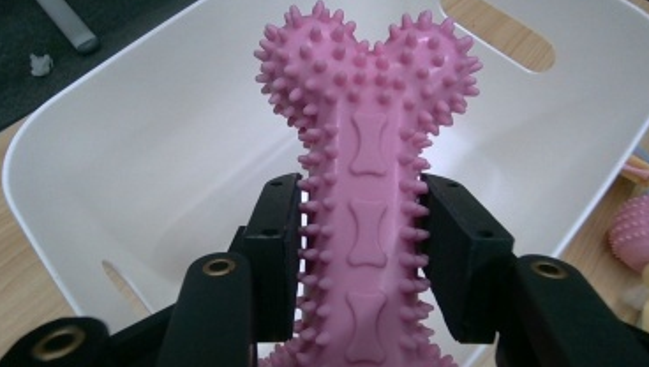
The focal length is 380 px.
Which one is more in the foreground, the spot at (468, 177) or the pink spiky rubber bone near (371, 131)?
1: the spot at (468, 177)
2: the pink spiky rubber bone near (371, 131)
2

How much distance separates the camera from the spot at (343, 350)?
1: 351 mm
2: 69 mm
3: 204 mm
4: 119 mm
2

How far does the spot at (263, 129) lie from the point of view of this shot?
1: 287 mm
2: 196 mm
1

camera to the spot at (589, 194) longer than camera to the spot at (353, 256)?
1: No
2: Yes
2

